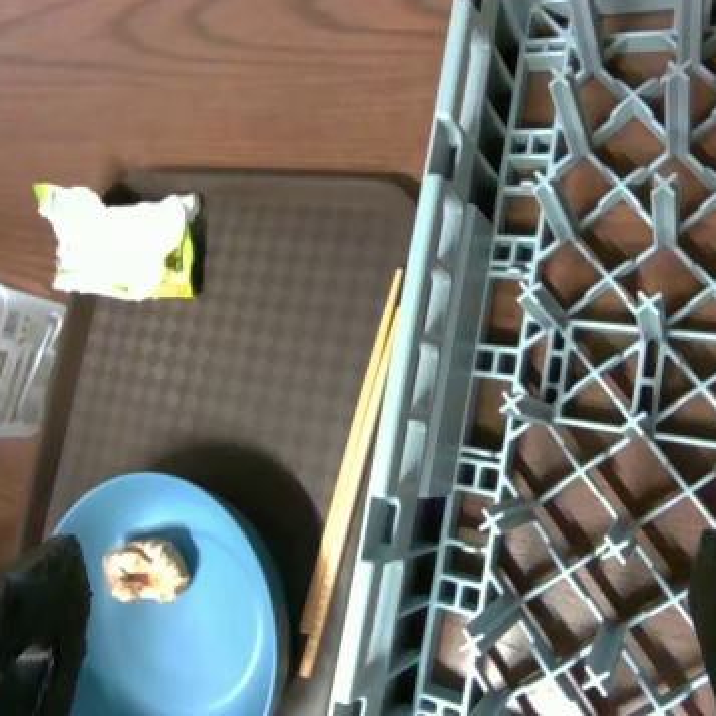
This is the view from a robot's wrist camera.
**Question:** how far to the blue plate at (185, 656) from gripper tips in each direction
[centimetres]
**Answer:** left 14.5, down 30.3, forward 24.4

